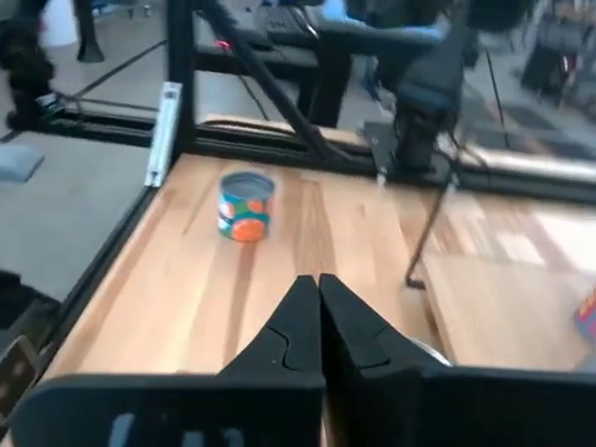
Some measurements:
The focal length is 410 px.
Let's figure out how wide the can seen at x=247, y=186 is. No need to be exact. -> Looks like 0.06 m.
Give me the range from the camera to the can seen at x=247, y=186. No need to be exact. -> Somewhere near 0.46 m.
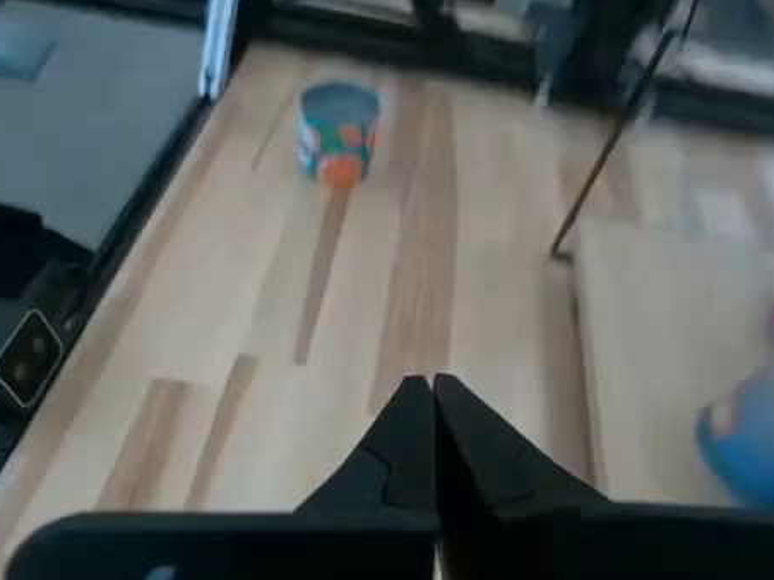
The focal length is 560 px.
Give me the range from the camera to the can seen at x=339, y=105. No need to be exact. -> Somewhere near 0.43 m.
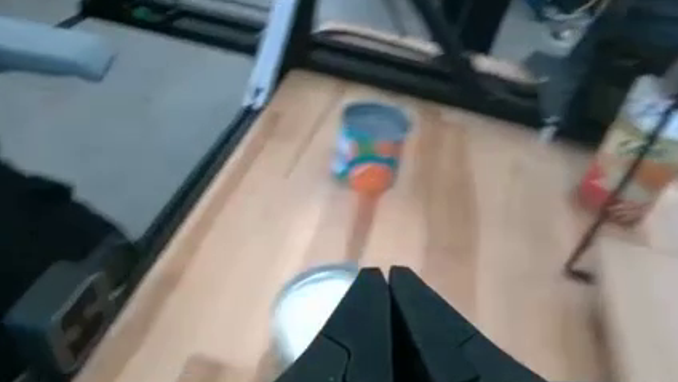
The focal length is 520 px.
Give me the range from the camera to the can seen at x=374, y=128. No need to be exact. -> Somewhere near 0.45 m.
